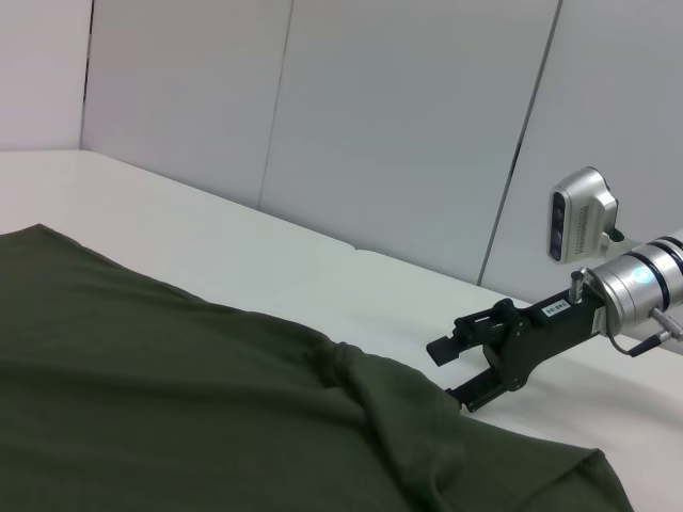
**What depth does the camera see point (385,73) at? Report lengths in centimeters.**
Somewhere near 89.2 cm.

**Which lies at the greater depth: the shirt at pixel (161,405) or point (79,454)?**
The shirt at pixel (161,405) lies farther out.

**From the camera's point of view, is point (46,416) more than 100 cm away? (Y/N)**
N

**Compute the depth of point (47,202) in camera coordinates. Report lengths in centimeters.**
I'd say 86.0 cm.

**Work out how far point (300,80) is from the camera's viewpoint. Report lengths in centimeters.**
Close to 95.3 cm.

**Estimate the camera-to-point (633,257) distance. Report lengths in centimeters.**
It's about 54.7 cm away.

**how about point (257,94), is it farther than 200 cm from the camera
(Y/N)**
N

